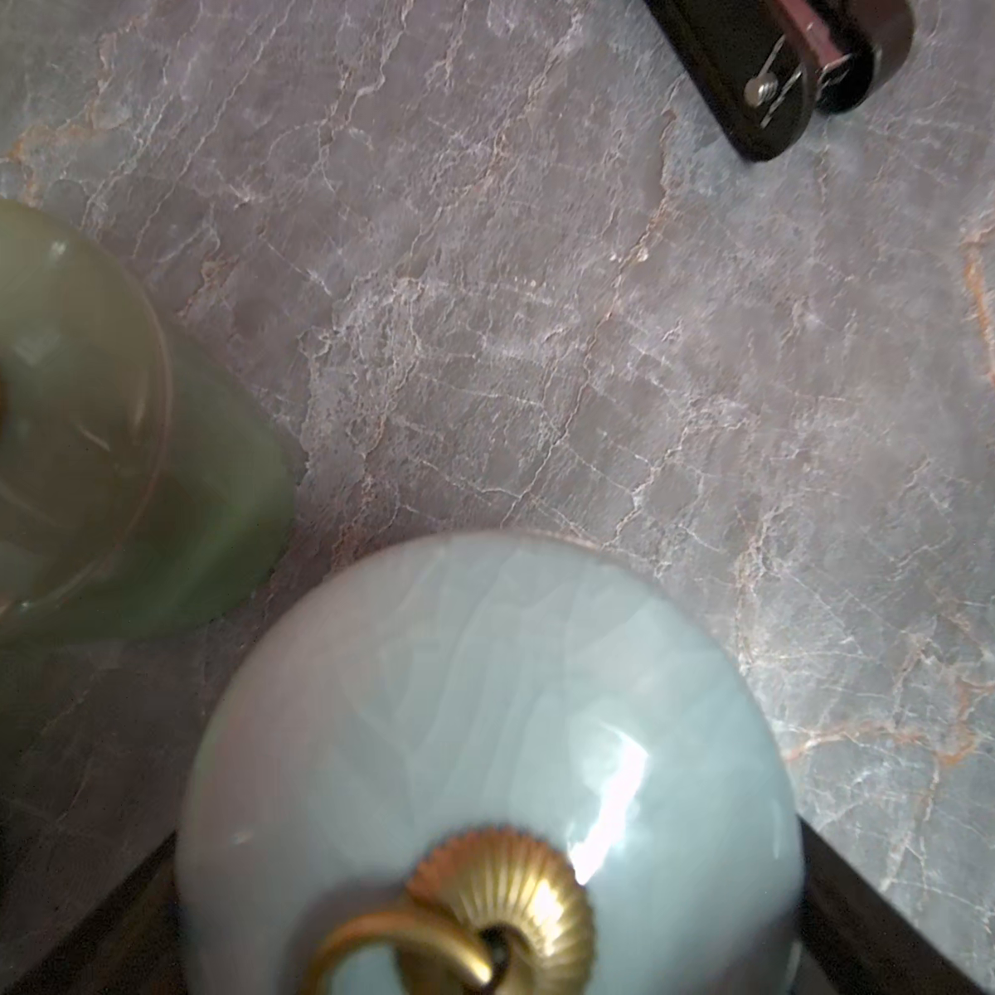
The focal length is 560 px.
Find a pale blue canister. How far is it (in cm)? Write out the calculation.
Position in the image: (472, 706)
Endpoints: (194, 763), (783, 763)
Size in pixels = 783 - 194 = 589 px
True size ≈ 7.6 cm
Depth = focal length × true size / size in pixels = 560 × 7.6 / 589 = 7.2 cm
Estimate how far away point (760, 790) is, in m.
0.072
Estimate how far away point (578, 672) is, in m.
0.069
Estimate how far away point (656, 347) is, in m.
0.195
